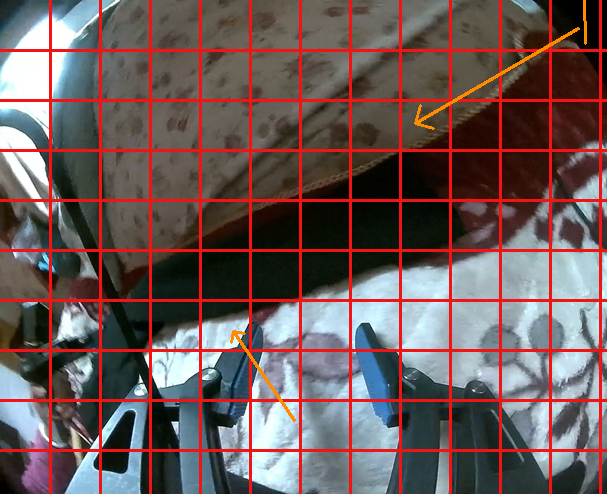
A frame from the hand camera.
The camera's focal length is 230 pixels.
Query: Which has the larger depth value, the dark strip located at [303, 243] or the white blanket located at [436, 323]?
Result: dark strip
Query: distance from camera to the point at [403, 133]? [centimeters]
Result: 18.3
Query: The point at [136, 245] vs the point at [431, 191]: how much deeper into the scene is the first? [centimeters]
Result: 22.8
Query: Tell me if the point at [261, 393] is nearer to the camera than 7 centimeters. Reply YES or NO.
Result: NO.
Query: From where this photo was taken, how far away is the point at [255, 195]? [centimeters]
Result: 26.7
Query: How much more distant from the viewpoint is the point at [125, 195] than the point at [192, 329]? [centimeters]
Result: 13.0
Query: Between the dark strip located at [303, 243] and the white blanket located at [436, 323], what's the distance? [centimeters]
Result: 11.5
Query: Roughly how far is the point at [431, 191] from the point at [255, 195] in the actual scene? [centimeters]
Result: 19.4
